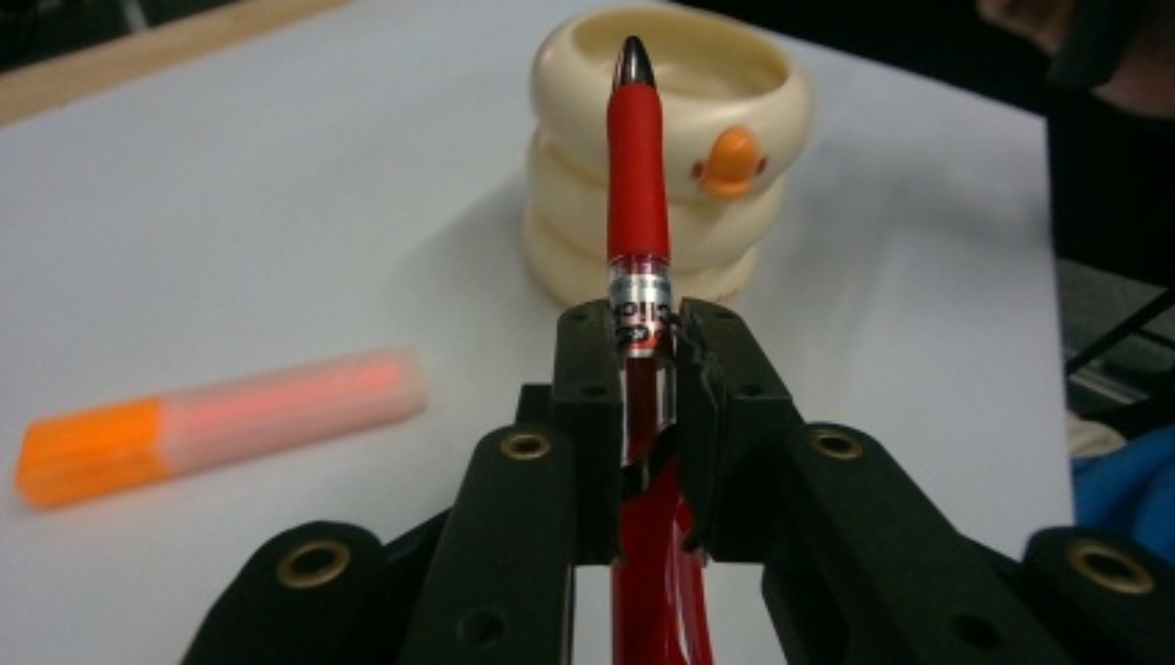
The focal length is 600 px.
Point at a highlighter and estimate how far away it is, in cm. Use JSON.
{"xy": [137, 441], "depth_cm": 17.8}
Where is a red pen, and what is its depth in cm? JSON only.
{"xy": [658, 602], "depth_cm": 8.2}
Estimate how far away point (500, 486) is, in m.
0.062
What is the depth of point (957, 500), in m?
0.215
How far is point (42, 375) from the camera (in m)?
0.206
